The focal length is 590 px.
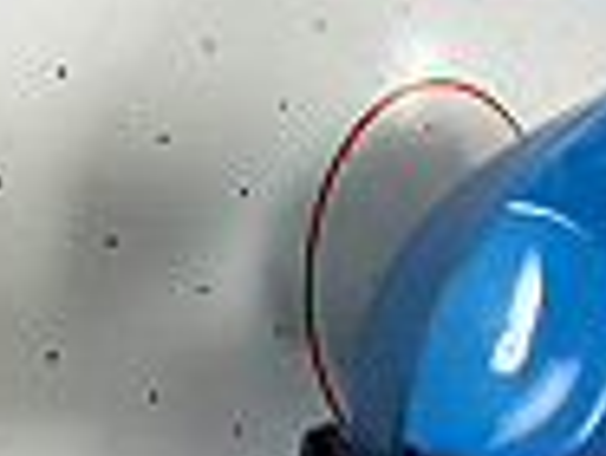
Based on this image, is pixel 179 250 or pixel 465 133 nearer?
pixel 179 250

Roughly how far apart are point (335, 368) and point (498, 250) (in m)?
0.070

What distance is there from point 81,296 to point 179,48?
57 millimetres

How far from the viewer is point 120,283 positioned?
12.1 centimetres

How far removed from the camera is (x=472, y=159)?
18.4cm

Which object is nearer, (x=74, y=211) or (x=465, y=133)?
(x=74, y=211)

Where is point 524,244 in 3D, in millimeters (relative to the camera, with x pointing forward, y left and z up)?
(195, -69, -5)

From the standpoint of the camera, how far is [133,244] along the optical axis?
122mm

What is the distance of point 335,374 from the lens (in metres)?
0.157

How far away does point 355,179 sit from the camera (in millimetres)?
159

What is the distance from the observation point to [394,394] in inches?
4.69

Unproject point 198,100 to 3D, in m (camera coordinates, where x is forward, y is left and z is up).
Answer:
(0.130, 0.024, 0.029)

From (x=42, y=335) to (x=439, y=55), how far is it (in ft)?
0.439

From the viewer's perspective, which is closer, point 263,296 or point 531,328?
point 263,296

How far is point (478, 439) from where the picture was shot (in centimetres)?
18.4

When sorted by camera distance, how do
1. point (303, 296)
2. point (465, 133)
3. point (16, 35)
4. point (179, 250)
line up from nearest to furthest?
point (16, 35)
point (179, 250)
point (303, 296)
point (465, 133)

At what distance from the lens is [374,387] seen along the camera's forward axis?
128mm

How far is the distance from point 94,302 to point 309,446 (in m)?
0.057

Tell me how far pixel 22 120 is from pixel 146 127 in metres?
0.025

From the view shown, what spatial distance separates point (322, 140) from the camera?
0.152 m

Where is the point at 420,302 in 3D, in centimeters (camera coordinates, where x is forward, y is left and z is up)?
(12.2, -2.3, -1.5)

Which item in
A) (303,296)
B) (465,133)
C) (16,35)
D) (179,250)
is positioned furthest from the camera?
(465,133)

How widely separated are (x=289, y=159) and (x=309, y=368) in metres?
0.052
